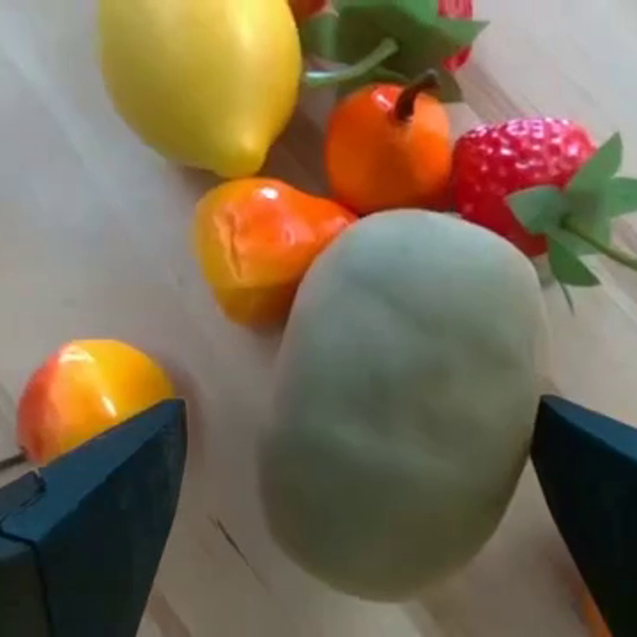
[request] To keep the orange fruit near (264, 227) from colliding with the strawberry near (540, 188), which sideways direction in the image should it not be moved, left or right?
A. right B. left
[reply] A
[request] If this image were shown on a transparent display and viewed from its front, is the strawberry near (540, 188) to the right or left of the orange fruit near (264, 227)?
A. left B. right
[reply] B
